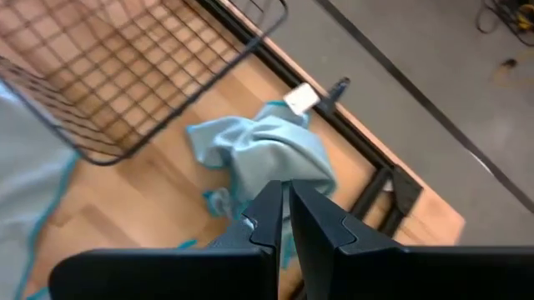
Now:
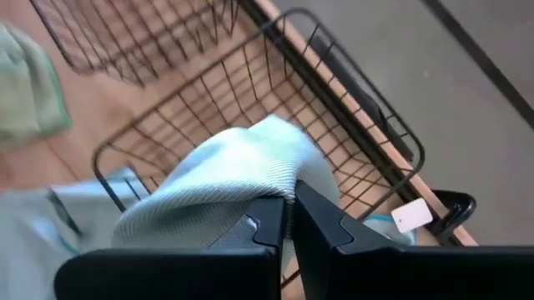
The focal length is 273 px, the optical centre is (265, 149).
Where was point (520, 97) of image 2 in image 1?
[400, 73]
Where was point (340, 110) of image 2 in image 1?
[225, 14]
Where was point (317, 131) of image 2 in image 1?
[208, 36]
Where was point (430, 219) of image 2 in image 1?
[317, 99]
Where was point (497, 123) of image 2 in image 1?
[389, 95]
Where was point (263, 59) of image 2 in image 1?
out of view
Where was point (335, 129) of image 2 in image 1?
[225, 34]
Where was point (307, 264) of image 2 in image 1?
on the gripper
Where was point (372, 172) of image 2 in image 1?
[263, 68]
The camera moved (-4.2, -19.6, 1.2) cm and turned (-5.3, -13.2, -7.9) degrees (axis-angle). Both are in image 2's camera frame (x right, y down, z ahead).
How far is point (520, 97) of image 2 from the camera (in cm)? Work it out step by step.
Match in image 1: (400, 73)
Lens distortion: small
Corrected for the turn = (400, 73) rotated by (5.3, 13.2, 7.9) degrees = (510, 58)
Disparity in y = 58 - 97 = -39 px
Pixels from centre = 58 - 149 = -91 px
Depth = (focal length * move down - pixels from centre * move ahead) / disparity = (273 * (-19.6) - (-91) * 1.2) / (-39) = (-5350.8 - (-109.2)) / (-39) = -5241.6 / (-39) = 134.4 cm
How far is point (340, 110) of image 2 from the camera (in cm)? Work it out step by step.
Match in image 1: (225, 14)
Lens distortion: small
Corrected for the turn = (225, 14) rotated by (5.3, 13.2, 7.9) degrees = (309, -19)
Disparity in y = -19 - 110 = -129 px
Pixels from centre = -19 - 149 = -168 px
Depth = (focal length * move down - pixels from centre * move ahead) / disparity = (273 * (-19.6) - (-168) * 1.2) / (-129) = (-5350.8 - (-201.6)) / (-129) = -5149.2 / (-129) = 39.9 cm
